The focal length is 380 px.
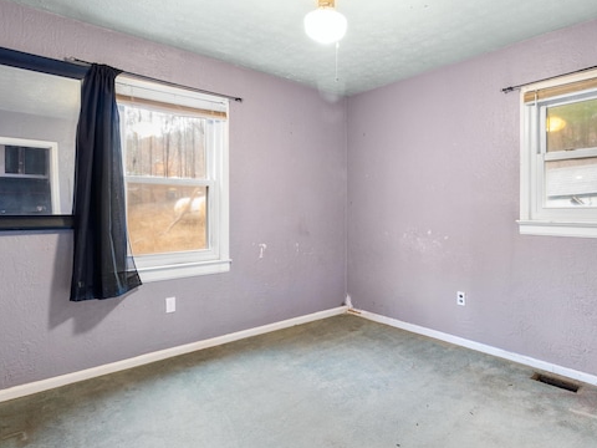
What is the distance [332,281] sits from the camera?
4000 mm

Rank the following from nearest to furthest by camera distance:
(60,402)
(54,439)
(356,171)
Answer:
(54,439) → (60,402) → (356,171)

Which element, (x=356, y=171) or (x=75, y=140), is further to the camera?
(x=356, y=171)

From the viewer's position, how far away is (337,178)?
157 inches

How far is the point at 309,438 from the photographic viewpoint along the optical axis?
6.26ft

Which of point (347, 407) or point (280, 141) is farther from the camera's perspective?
point (280, 141)

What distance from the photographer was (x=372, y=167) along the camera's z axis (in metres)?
3.77

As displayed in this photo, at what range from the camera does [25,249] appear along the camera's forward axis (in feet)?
8.10

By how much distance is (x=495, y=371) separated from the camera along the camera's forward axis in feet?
8.32

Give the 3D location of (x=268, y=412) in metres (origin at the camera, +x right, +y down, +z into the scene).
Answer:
(-0.16, 1.04, 2.16)

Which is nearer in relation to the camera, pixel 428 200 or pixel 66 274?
pixel 66 274

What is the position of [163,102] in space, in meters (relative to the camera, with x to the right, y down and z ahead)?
(-0.98, -0.89, 2.91)

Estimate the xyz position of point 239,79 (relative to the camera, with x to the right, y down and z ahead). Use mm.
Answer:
(-488, -1226, 3276)

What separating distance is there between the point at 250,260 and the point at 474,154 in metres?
2.06

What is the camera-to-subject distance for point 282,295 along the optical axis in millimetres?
3615

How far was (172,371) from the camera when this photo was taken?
107 inches

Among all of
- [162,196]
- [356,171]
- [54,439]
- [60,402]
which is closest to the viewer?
[54,439]

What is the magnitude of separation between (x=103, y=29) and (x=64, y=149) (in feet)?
2.81

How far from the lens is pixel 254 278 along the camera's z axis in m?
3.43

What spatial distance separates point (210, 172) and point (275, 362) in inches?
62.8

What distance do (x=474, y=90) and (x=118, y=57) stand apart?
2610mm

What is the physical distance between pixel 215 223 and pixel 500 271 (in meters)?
2.29

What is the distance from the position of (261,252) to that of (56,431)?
1845 millimetres
